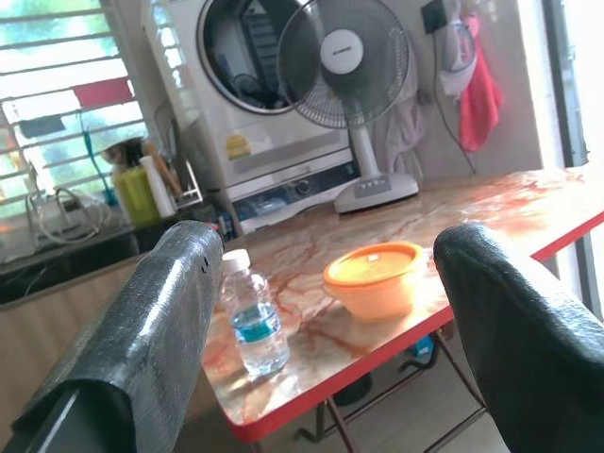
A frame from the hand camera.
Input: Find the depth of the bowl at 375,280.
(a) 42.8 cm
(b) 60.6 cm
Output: a
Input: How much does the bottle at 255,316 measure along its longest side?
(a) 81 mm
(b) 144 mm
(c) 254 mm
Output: b
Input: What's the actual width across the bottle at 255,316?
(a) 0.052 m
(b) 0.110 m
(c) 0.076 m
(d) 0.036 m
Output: a
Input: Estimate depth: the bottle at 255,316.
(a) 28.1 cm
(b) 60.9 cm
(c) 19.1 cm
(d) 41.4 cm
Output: d
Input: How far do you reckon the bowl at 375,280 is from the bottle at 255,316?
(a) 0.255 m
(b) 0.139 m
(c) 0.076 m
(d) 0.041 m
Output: b
